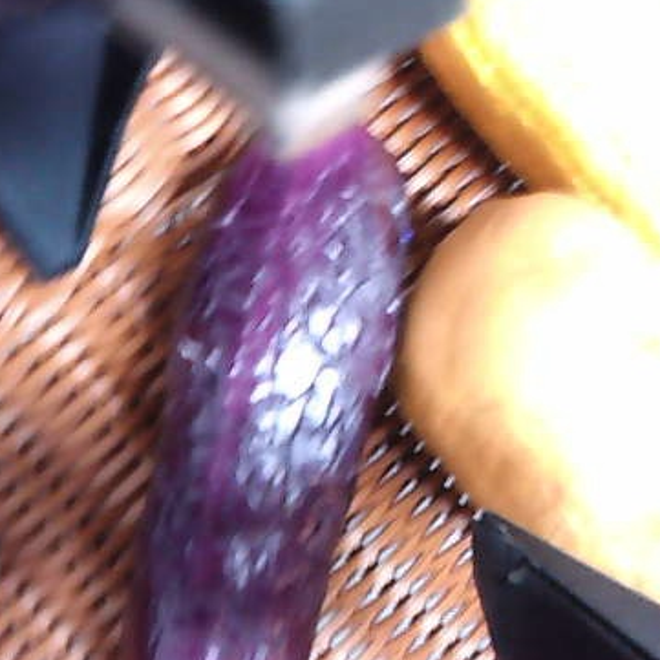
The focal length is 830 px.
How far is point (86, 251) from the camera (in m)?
0.161
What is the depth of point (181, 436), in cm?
13.2
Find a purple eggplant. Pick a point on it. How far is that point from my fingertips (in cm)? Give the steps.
Where the fingertips would meet: at (234, 543), depth ≈ 13.3 cm
Purple eggplant: at (280, 361), depth ≈ 12.9 cm
Forward = object depth - fingertip depth = 12.9 - 13.3 = -0.4 cm
Right of the fingertips ≈ 0.7 cm
Down from the fingertips ≈ -2.9 cm
Distance = sqrt(forward^2 + right^2 + down^2) = sqrt((-0.4)^2 + 0.7^2 + (-2.9)^2) = 3.0 cm
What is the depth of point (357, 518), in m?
0.170
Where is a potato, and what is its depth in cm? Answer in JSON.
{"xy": [600, 401], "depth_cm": 12.9}
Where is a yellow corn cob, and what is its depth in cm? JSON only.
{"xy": [596, 81], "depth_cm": 14.9}
